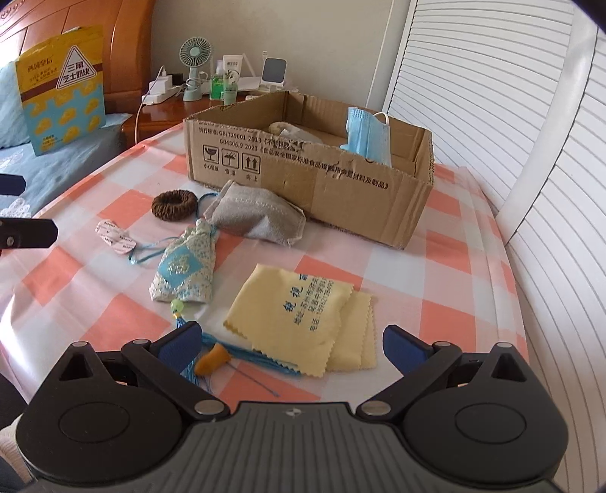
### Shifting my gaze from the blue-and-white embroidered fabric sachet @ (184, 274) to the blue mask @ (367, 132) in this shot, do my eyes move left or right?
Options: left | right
right

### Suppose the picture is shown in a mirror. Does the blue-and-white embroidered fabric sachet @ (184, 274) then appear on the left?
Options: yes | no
no

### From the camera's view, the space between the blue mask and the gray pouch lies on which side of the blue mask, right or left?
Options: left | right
left

